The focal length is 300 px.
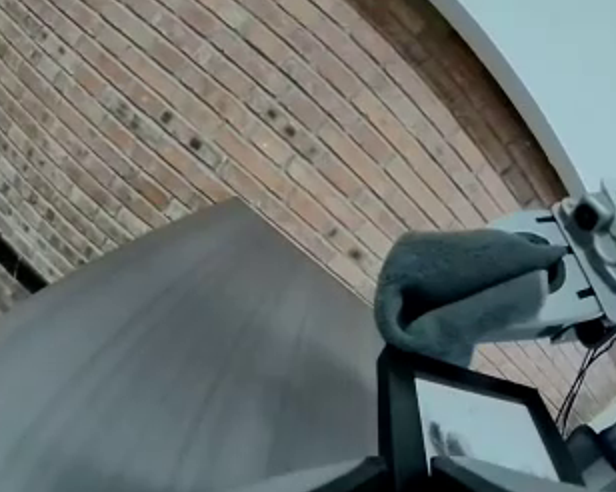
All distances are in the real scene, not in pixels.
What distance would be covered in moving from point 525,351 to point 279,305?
0.949 metres

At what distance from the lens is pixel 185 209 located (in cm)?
87.9

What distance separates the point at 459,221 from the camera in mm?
796

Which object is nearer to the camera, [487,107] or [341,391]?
[341,391]

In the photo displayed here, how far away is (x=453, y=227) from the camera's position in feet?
2.632

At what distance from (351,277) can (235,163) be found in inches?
17.23

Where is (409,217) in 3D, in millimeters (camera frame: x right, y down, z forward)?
(271, -87, 812)

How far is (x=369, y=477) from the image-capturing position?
3.17 inches

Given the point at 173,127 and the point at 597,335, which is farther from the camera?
the point at 173,127

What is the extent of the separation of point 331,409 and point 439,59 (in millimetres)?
840

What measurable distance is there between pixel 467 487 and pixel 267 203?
82.1 centimetres

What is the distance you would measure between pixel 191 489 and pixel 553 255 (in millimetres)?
340

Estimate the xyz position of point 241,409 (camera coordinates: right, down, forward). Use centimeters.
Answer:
(-8.3, 17.4, 31.5)

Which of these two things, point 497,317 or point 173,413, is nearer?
point 497,317

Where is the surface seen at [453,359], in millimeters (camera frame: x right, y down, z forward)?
(81, 64, 150)

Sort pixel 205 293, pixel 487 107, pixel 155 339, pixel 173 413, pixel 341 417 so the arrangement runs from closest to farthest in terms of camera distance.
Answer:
pixel 173 413 < pixel 155 339 < pixel 341 417 < pixel 205 293 < pixel 487 107

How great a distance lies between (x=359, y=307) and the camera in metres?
0.822

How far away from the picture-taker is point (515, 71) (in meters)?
0.564

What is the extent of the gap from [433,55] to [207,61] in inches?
22.22

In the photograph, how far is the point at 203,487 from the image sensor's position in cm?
21.8

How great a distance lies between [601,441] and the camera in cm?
67.9

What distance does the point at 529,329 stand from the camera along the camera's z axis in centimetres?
14.9

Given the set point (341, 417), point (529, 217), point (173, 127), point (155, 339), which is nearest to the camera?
point (529, 217)
